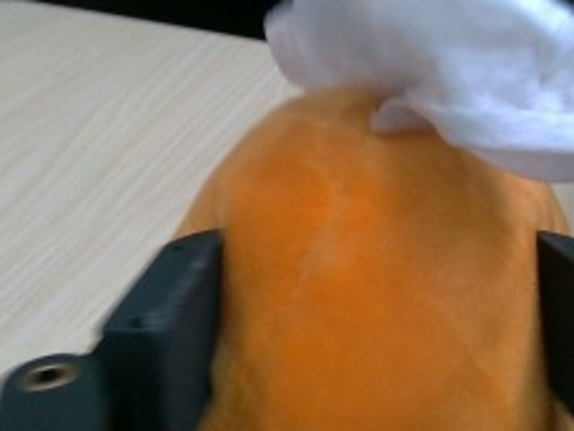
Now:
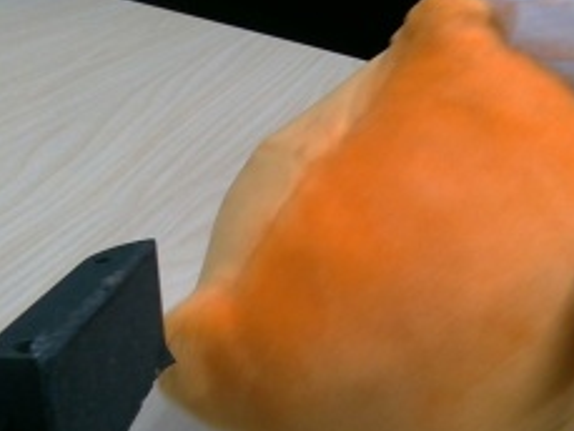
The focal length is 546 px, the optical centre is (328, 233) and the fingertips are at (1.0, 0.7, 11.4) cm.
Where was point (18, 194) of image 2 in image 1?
out of view
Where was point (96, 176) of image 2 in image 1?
[62, 199]
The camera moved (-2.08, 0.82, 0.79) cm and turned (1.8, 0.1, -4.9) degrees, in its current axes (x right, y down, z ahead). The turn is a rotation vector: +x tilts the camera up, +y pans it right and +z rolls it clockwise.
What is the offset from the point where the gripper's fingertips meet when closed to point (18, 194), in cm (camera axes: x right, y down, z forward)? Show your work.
Match in image 1: out of view, so can't triangulate
Depth ≈ 26.4 cm
Right of the camera = (x - centre x) × depth / focal length = (18 - 328) × 26.4 / 546 = -15.0 cm
Down from the camera = (y - centre y) × depth / focal length = (194 - 233) × 26.4 / 546 = -1.9 cm
From the fingertips = (right, down, depth) - fingertips = (-15.0, -1.9, 26.4) - (1.0, 0.7, 11.4) = (-16.0, -2.6, 15.0) cm
Between the fingers? no
